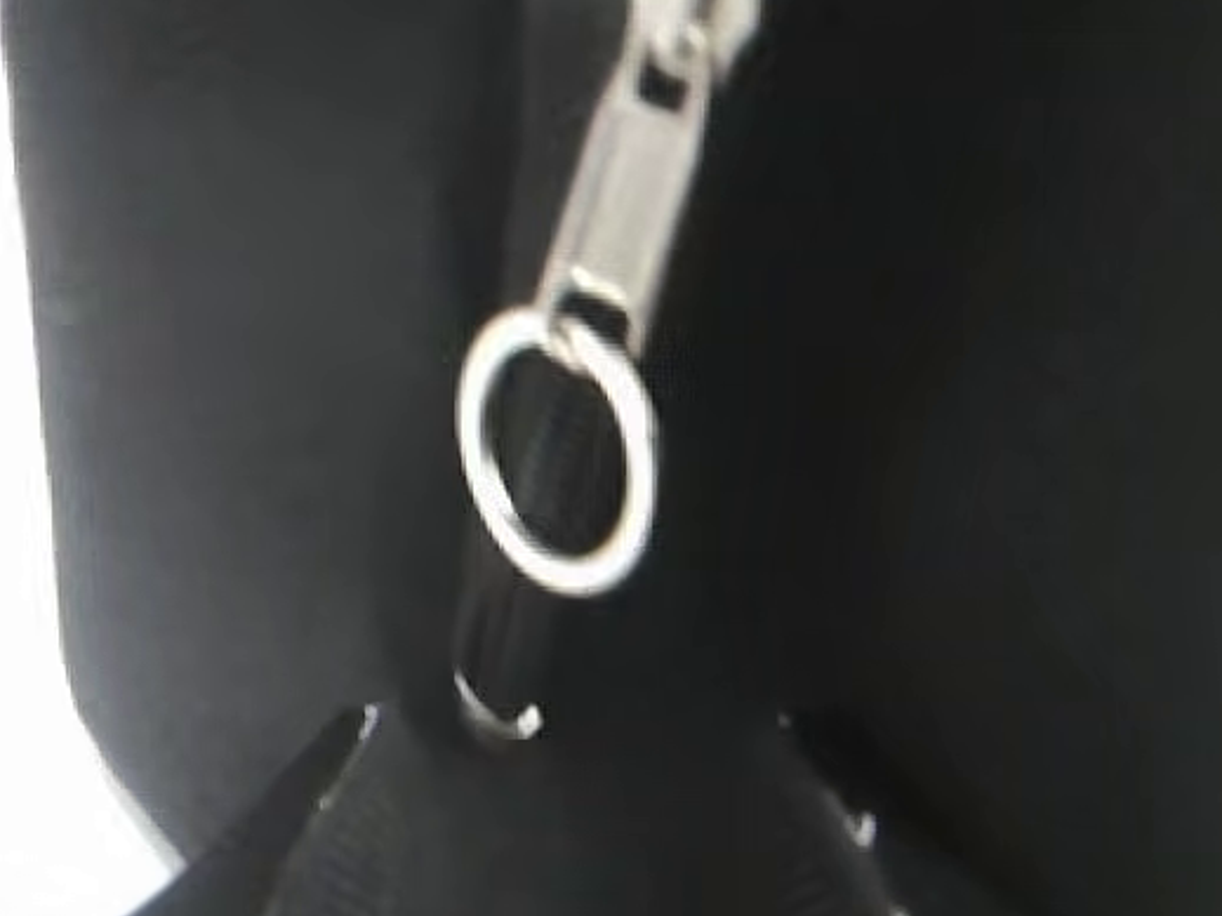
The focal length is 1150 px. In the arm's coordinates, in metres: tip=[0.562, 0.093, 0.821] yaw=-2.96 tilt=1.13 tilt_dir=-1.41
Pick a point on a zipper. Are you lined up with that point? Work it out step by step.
Zipper: at (622, 208)
Spot straight below the gripper: (576, 815)
Error right in the image: about 0.000 m
Error up in the image: about 0.023 m
Image right, in the arm's axes = (cos(yaw), sin(yaw)) = (cos(-2.96), sin(-2.96)) = (-0.984, -0.181)
Image up, in the arm's axes = (-sin(yaw), cos(yaw)) = (0.181, -0.984)
Move = error right * image right + error up * image up = 0.000 * (-0.984, -0.181) + 0.023 * (0.181, -0.984) = (0.004, -0.023) m
Goal = tip + move = (0.562, 0.093) + (0.004, -0.023) = (0.566, 0.070) m
Distance to move = sqrt(0.004^2 + (-0.023)^2) = 0.023 m
Lined up (within 0.02 m)? 0.023 >= 0.02, so no
